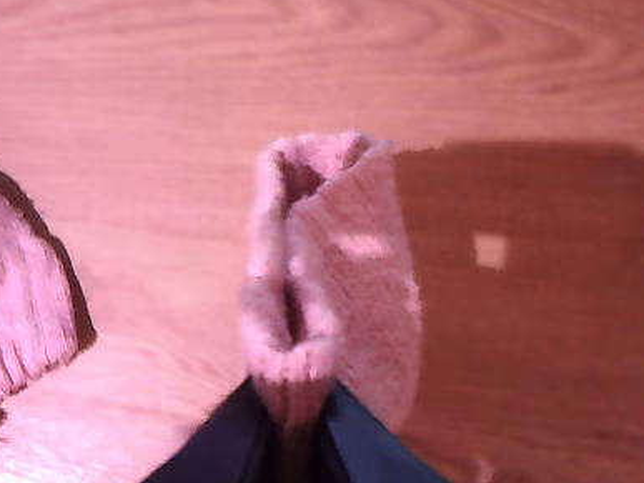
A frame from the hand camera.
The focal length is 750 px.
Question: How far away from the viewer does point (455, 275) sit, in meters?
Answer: 0.332 meters

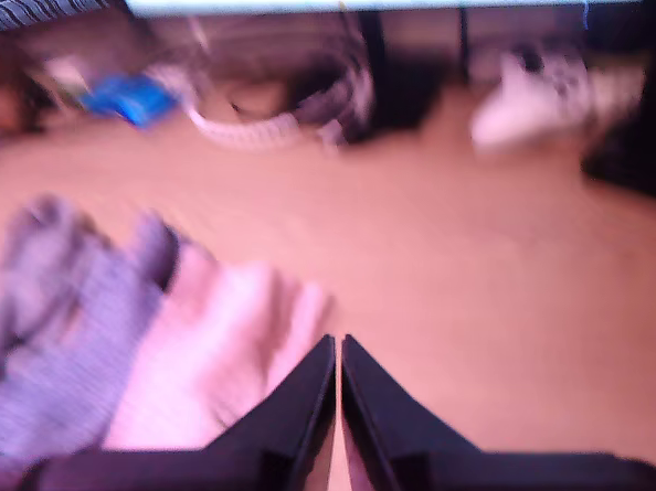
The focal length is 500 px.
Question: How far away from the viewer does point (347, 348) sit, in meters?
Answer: 0.120 meters

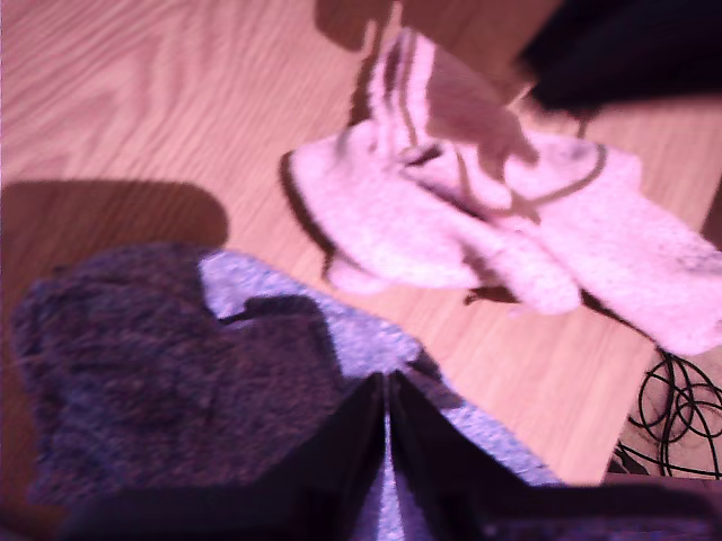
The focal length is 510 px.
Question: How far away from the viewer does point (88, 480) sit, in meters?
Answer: 0.164 meters

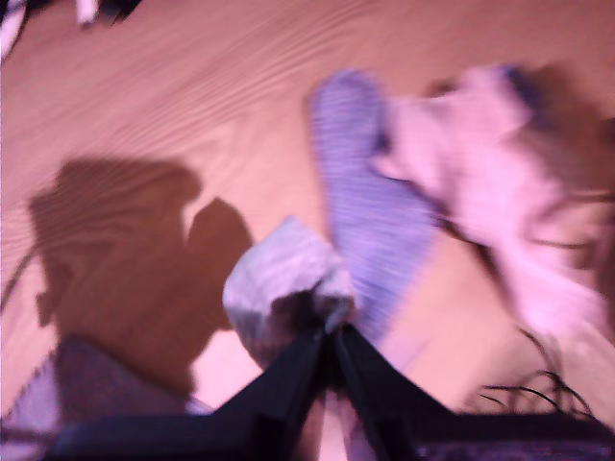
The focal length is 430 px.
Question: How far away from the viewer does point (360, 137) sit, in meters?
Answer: 0.352 meters

